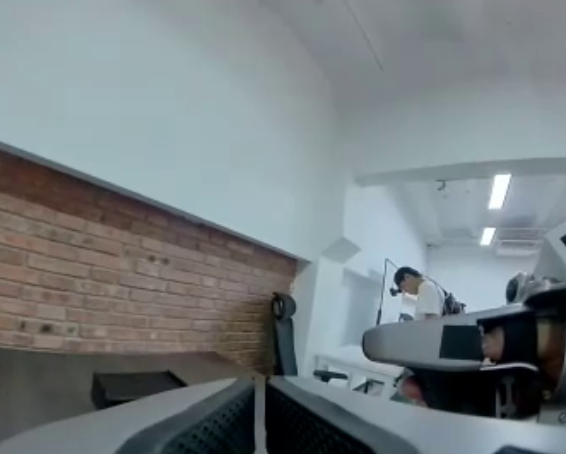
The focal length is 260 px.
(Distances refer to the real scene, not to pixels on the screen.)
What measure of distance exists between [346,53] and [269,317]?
225.4cm

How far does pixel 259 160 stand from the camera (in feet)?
4.792

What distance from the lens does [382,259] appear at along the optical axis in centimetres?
312.6

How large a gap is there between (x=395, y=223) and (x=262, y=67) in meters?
2.968

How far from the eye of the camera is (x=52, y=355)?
25.50 inches

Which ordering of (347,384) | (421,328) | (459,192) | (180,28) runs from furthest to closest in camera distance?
(459,192) → (347,384) → (180,28) → (421,328)

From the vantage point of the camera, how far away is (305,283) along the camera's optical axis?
185.7cm

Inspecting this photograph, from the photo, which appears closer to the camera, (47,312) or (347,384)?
(47,312)

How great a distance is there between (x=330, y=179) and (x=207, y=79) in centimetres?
117.2

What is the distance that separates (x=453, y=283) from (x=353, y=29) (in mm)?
5092

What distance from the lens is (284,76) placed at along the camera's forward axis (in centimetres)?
172.0

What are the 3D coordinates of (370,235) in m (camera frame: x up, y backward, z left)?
(-0.087, -2.843, -0.976)

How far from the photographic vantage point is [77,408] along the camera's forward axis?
0.436 m

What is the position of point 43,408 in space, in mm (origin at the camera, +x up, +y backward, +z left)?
(-420, -371, 558)

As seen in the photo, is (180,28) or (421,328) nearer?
(421,328)

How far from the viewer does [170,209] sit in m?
1.075

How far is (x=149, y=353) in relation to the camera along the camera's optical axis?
0.996m

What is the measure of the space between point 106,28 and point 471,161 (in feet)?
6.851

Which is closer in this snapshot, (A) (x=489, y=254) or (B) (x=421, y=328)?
(B) (x=421, y=328)

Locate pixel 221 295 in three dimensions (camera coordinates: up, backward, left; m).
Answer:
(-0.379, -1.367, 0.339)

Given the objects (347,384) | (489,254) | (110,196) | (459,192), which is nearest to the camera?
(110,196)

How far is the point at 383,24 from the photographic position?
188.0 centimetres

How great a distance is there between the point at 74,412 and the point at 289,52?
2331mm
